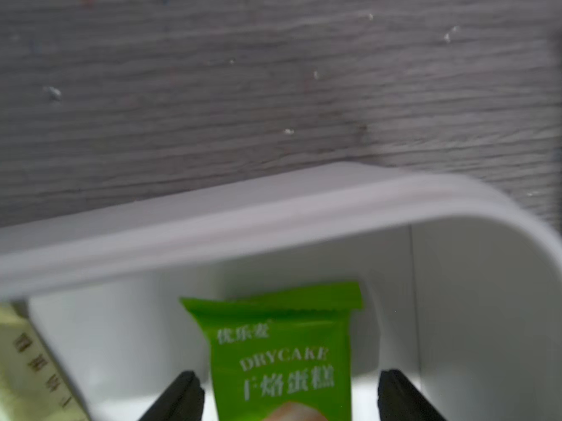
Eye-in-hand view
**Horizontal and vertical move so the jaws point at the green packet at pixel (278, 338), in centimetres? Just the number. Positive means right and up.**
-0.1, 2.3

